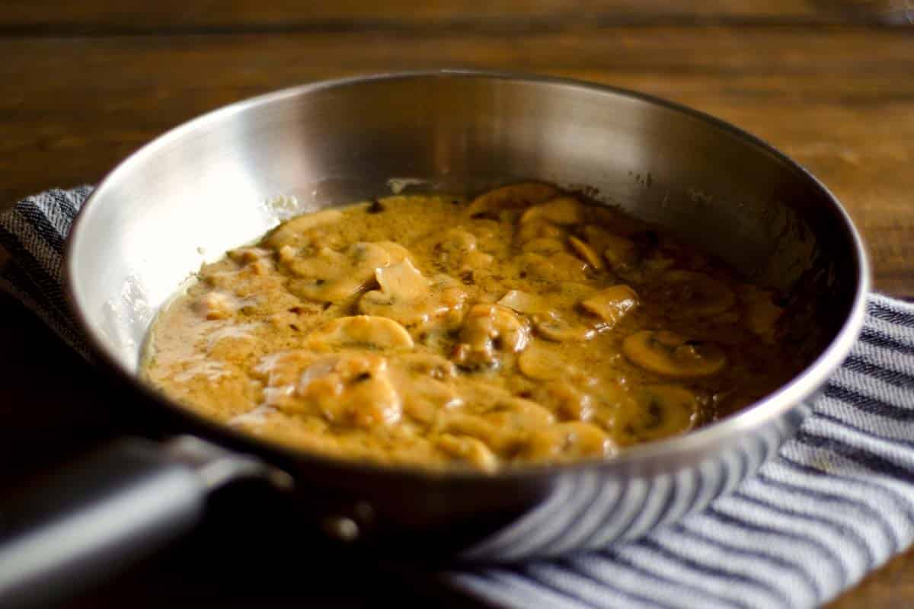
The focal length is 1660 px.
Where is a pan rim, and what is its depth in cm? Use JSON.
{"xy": [627, 457], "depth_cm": 45.1}
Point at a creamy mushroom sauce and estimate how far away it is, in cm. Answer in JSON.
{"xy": [468, 333], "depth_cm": 57.7}
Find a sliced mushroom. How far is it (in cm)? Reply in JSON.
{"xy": [349, 390], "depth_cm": 54.1}
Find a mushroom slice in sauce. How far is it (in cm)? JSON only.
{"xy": [333, 270], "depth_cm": 62.4}
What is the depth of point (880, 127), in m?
0.825
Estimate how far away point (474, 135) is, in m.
0.696
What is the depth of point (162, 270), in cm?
62.0
